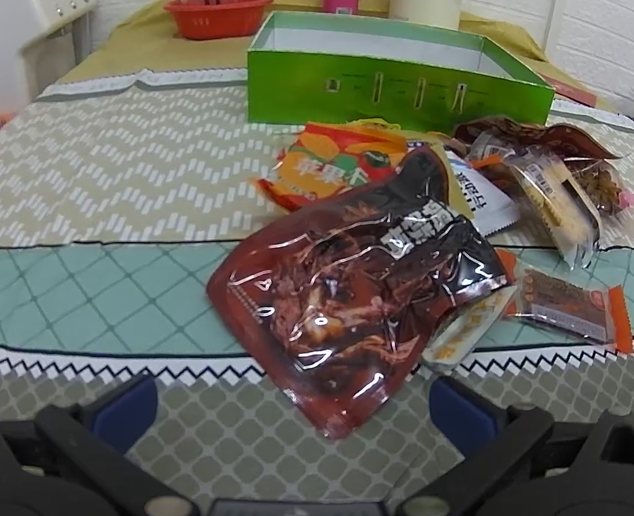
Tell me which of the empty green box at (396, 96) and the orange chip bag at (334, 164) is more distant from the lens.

The empty green box

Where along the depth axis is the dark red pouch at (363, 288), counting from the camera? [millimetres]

202 millimeters

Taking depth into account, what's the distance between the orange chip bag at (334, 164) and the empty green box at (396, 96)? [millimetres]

138 millimeters

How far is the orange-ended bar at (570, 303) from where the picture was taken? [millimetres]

223 millimeters

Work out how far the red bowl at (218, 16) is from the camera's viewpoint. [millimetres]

595 millimeters

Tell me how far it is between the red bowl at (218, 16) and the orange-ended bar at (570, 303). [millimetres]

620 millimeters

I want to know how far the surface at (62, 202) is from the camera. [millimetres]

273 millimeters

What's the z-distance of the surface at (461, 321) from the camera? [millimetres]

195 millimeters

